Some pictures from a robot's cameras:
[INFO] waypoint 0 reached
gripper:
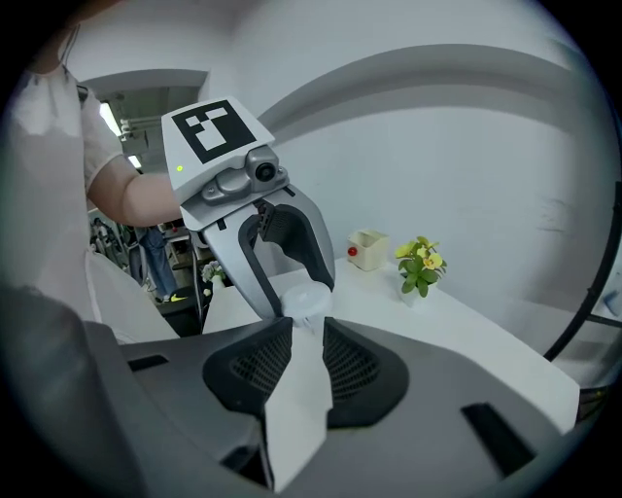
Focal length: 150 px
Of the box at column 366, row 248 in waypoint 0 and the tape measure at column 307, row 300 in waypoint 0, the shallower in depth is the tape measure.
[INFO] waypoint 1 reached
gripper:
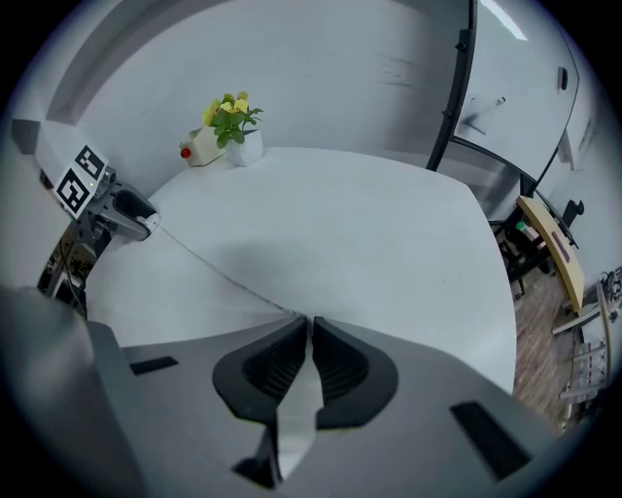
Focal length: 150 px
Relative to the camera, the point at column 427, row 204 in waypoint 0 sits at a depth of 47.9 cm.
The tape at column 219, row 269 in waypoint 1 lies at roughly 14.5 cm from the camera.
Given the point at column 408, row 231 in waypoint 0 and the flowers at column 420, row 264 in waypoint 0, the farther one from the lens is the point at column 408, row 231 in waypoint 0.
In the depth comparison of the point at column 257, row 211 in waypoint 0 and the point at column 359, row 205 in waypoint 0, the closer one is the point at column 257, row 211 in waypoint 0.
